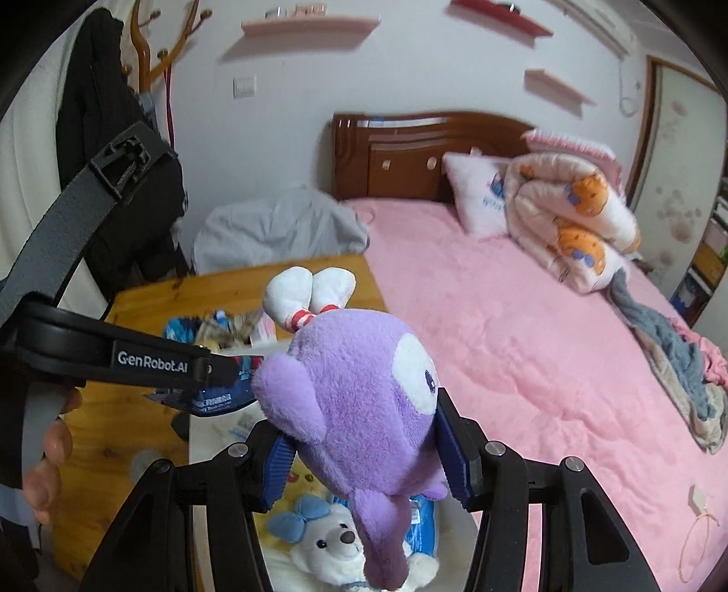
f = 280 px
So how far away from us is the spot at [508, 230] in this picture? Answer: Approx. 101.1 centimeters
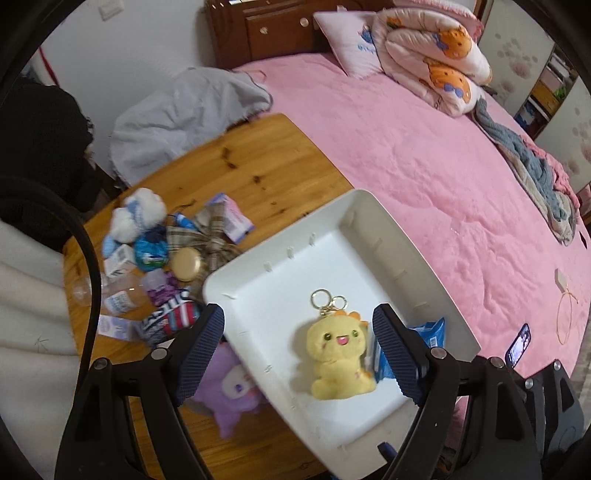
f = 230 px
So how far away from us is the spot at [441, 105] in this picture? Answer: Approx. 66.3 centimeters
